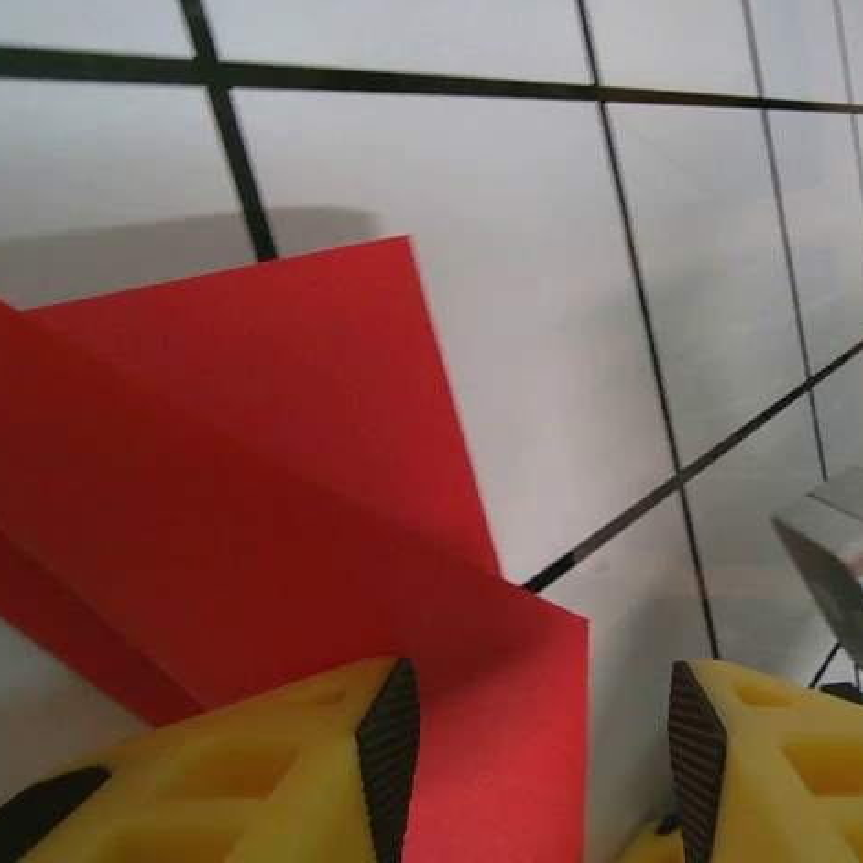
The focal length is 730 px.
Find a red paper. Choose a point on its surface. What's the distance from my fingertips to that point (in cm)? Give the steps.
Where the fingertips would meet: pixel (544, 691), depth ≈ 9.4 cm
Red paper: pixel (233, 568), depth ≈ 9.6 cm
Forward = object depth - fingertip depth = 9.6 - 9.4 = 0.2 cm
Right of the fingertips ≈ -4.1 cm
Down from the fingertips ≈ -1.5 cm
Straight-line distance = √(forward² + right² + down²) = √(0.2² + (-4.1)² + (-1.5)²) = 4.4 cm
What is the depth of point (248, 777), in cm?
7.3
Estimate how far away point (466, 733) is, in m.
0.13
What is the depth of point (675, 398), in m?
0.20
